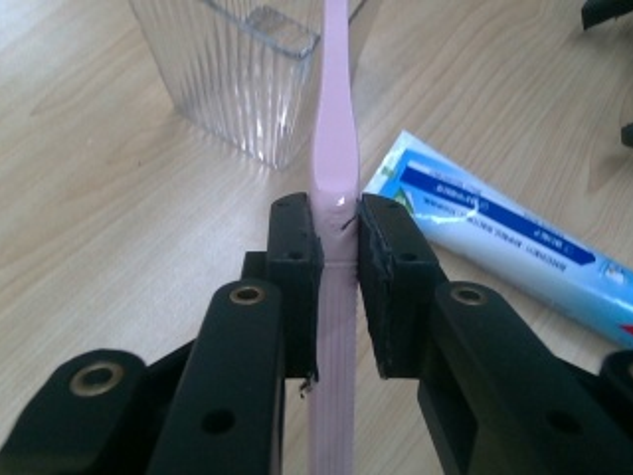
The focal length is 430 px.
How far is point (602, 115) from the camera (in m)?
0.291
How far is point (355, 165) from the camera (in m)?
0.101
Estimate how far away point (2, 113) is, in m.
0.246
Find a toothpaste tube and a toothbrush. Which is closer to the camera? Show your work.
Toothpaste tube: pixel (471, 220), depth ~ 23.1 cm
Toothbrush: pixel (333, 189), depth ~ 10.0 cm
Comparison: 10.0 < 23.1
Closer to the camera: toothbrush
